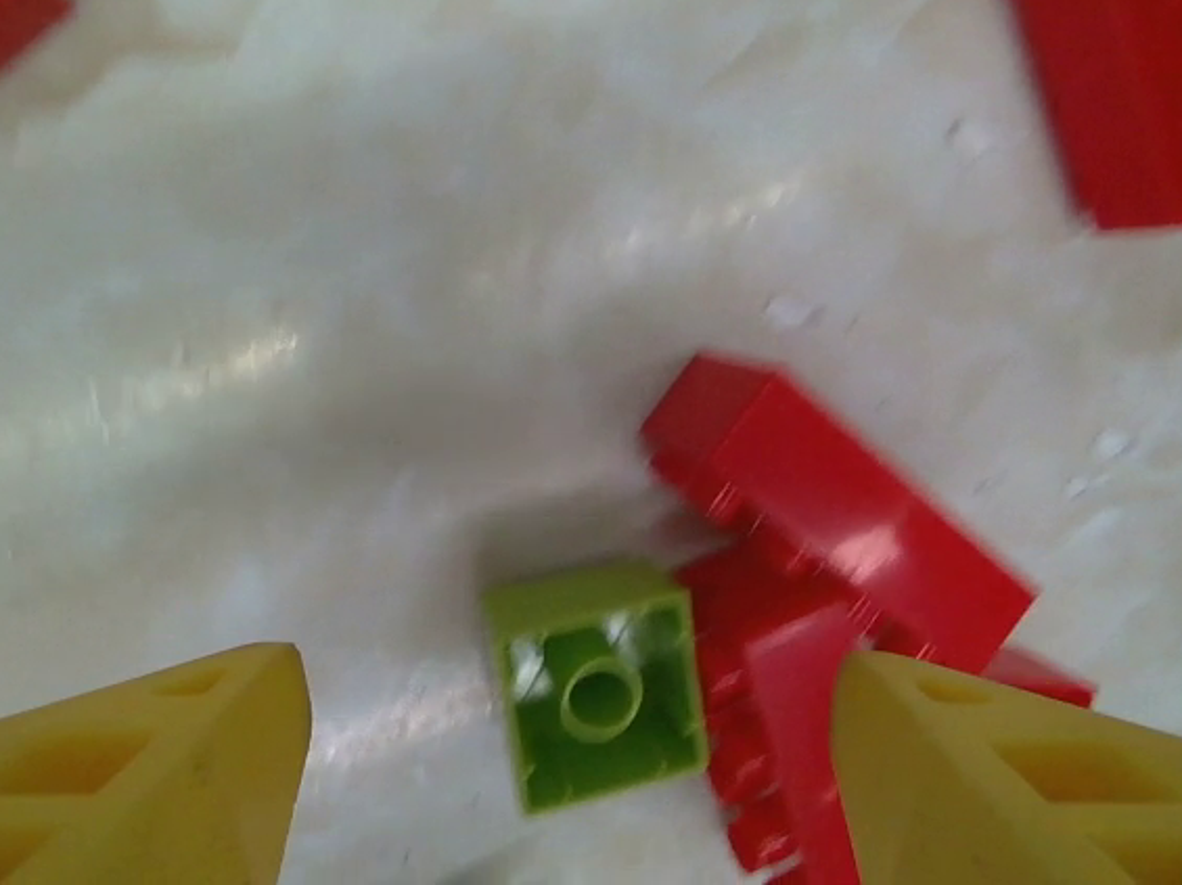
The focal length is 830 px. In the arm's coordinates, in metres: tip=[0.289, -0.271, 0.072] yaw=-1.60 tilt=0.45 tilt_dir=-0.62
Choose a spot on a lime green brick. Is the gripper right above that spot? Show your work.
Lime green brick: at (595, 683)
Spot straight below the gripper: (487, 555)
Gap right in the image ≈ 0.016 m
Gap up in the image ≈ -0.019 m
Image right, in the arm's axes = (cos(yaw), sin(yaw)) = (cos(-1.60), sin(-1.60)) = (-0.029, -1.000)
Image up, in the arm's axes = (-sin(yaw), cos(yaw)) = (1.000, -0.029)
Move = gap right × image right + gap up × image up = 0.016 × (-0.029, -1.000) + (-0.019) × (1.000, -0.029) = (-0.019, -0.015) m
Goal = tip + move = (0.289, -0.271) + (-0.019, -0.015) = (0.270, -0.286) m
Distance to move = √((-0.019)² + (-0.015)²) = 0.024 m
Lined up (within 0.02 m)? 0.024 ≥ 0.02, so no
